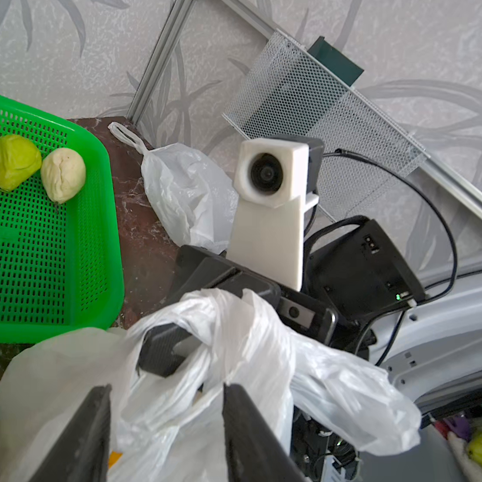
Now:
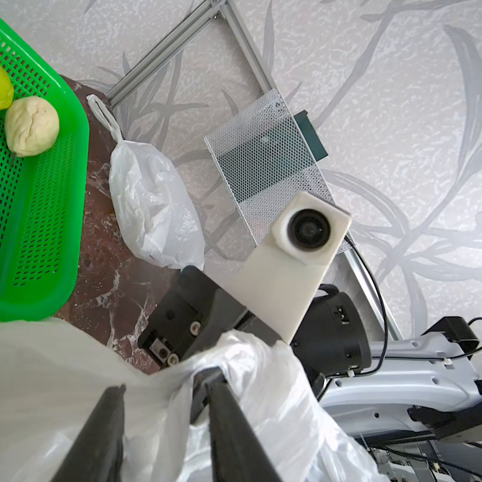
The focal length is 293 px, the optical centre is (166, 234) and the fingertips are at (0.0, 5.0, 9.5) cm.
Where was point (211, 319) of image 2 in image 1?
[184, 286]
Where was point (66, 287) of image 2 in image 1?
[116, 299]
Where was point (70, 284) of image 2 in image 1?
[119, 296]
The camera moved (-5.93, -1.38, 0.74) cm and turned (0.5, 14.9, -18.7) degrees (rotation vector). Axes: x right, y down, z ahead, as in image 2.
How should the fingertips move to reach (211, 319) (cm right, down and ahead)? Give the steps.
Match in image 1: (184, 286)
Lens distortion: small
Without the rotation = (184, 286) rotated by (-0.5, -14.9, 18.7) degrees = (90, 280)
Disparity in x = 90 - 211 = -121 px
Pixels from centre = 90 - 166 = -76 px
Depth = (focal length * move right - pixels from centre * move ahead) / disparity = (293 * (-5.93) - (-76) * 0.74) / (-121) = (-1737.49 - (-56.24)) / (-121) = -1681.25 / (-121) = 13.9 cm
Right of the camera: about 2.1 cm
Down from the camera: about 3.8 cm
Offset = (right, down, depth) - fingertips = (2.1, 3.8, 13.9) - (0.0, 5.0, 9.5) = (2.1, -1.2, 4.4) cm
Is that point where the fingertips would close? no
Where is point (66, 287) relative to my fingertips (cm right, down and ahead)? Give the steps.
Match in image 1: (116, 299)
Lens distortion: small
Without the rotation = (116, 299) rotated by (-0.5, -14.9, 18.7) degrees = (12, 273)
Disparity in x = 12 - 66 = -54 px
Pixels from centre = 12 - 166 = -154 px
Depth = (focal length * move right - pixels from centre * move ahead) / disparity = (293 * (-5.93) - (-154) * 0.74) / (-54) = (-1737.49 - (-113.96)) / (-54) = -1623.53 / (-54) = 30.1 cm
Right of the camera: about -10.4 cm
Down from the camera: about 5.1 cm
Offset = (right, down, depth) - fingertips = (-10.4, 5.1, 30.1) - (0.0, 5.0, 9.5) = (-10.4, 0.1, 20.6) cm
Is that point where the fingertips would close? no
